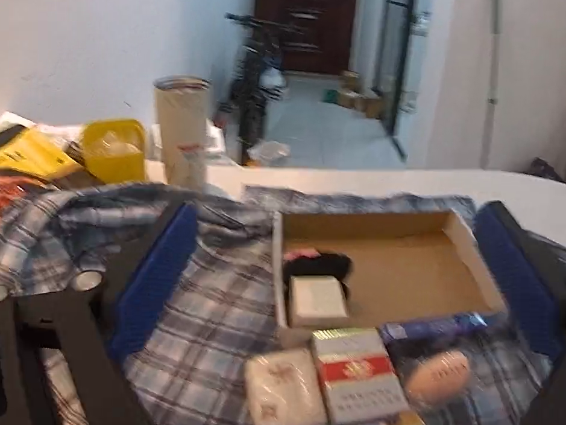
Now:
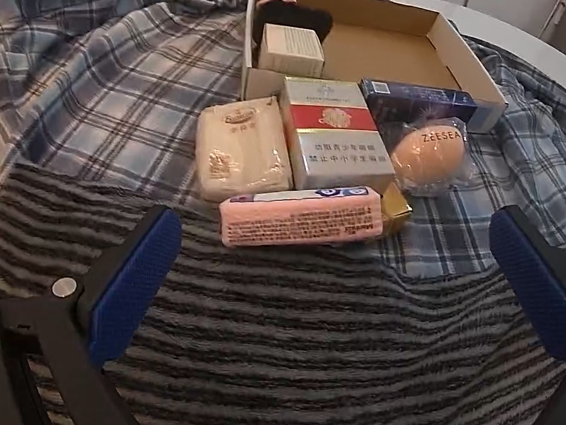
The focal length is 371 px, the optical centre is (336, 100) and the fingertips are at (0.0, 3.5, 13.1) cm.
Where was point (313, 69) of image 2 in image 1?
[337, 322]
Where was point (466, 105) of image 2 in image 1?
[473, 325]
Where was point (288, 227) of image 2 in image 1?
out of view
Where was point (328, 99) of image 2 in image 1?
[351, 351]
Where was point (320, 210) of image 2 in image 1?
out of view
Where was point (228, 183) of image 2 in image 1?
out of view
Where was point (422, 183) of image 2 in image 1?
[434, 403]
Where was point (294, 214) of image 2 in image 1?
out of view
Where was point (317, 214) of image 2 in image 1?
out of view
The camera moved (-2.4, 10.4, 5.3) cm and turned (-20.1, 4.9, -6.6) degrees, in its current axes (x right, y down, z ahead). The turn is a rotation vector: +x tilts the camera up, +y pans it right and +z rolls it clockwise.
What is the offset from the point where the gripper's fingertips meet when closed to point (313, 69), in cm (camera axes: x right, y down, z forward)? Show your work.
Match in image 1: (337, 322)
Lens distortion: too large to triangulate
Estimated depth ~ 27.2 cm
Right of the camera = (x - centre x) * depth / focal length = (313 - 336) * 27.2 / 371 = -1.7 cm
Down from the camera = (y - centre y) * depth / focal length = (69 - 100) * 27.2 / 371 = -2.3 cm
Offset = (right, down, depth) - fingertips = (-1.7, -2.3, 27.2) - (0.0, 3.5, 13.1) = (-1.7, -5.8, 14.1) cm
Between the fingers? no
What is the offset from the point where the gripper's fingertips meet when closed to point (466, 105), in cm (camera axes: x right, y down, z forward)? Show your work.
Match in image 1: (473, 325)
Lens distortion: too large to triangulate
Estimated depth ~ 28.6 cm
Right of the camera ~ 10.5 cm
Down from the camera ~ 0.4 cm
Offset = (right, down, depth) - fingertips = (10.5, 0.4, 28.6) - (0.0, 3.5, 13.1) = (10.5, -3.1, 15.5) cm
Between the fingers? no
